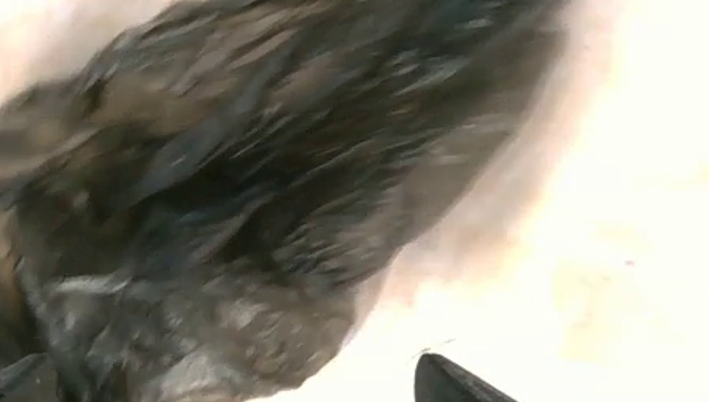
What's the camera's distance to the spot at (437, 43) in millimeters?
Answer:
237 mm
Checking: how far is the spot at (511, 224) from my camera right now in millimeters?
Answer:
268 mm
distance camera the spot at (588, 278)
Measure in millimeters.
Answer:
261 mm
Given the spot at (113, 266) and the spot at (298, 364), return the one closer to the camera.
Answer:
The spot at (113, 266)
